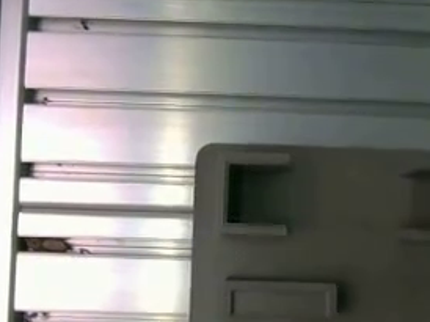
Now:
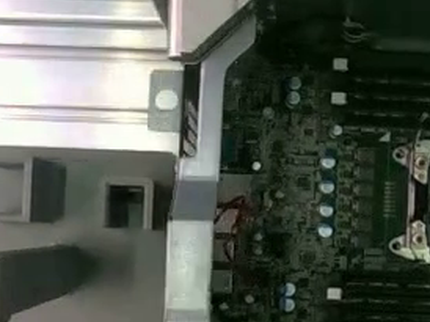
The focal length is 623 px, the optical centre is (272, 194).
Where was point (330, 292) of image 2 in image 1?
out of view
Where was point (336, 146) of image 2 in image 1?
out of view
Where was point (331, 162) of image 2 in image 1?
out of view
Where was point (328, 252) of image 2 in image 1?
out of view
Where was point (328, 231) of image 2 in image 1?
out of view
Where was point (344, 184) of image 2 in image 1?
out of view
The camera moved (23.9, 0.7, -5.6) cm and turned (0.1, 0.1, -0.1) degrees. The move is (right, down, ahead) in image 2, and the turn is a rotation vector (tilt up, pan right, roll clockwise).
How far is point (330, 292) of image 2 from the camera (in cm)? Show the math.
Match in image 1: out of view, so can't triangulate
Depth by eye ≈ 36.1 cm
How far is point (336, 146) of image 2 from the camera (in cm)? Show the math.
Match in image 1: out of view, so can't triangulate
Depth by eye ≈ 38.2 cm
